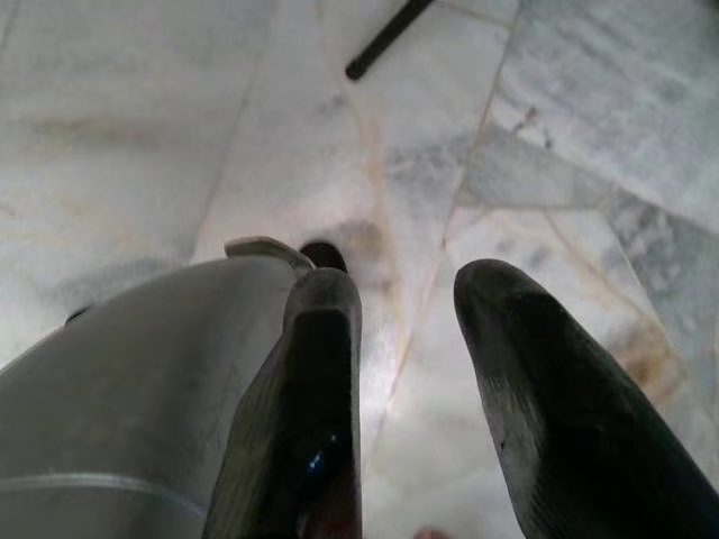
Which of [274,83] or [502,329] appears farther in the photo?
[274,83]

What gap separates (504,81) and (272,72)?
322 millimetres

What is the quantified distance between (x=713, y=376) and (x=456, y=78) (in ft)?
1.922

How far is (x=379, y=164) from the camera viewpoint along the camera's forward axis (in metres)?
0.626

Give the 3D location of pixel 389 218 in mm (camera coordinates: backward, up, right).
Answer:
(-631, 65, 41)

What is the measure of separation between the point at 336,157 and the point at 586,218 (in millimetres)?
369

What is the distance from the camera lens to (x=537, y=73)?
63.4 cm

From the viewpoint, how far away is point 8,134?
60.8 centimetres

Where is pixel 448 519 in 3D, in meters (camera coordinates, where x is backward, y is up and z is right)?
(-0.663, -0.372, 0.130)

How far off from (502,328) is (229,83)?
62.8 cm

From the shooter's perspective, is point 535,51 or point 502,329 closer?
point 502,329

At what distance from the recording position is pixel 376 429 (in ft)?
2.129

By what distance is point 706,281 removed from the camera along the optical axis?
2.197 feet

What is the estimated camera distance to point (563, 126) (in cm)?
64.1

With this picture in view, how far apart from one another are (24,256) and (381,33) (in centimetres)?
56.9

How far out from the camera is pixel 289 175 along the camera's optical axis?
0.621 metres

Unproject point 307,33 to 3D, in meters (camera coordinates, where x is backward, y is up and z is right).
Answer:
(-0.611, 0.314, -0.071)

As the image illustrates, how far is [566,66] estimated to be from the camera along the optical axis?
0.637m

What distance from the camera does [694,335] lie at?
2.212 feet

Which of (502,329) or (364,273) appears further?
(364,273)

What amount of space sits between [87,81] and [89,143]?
3.23 inches
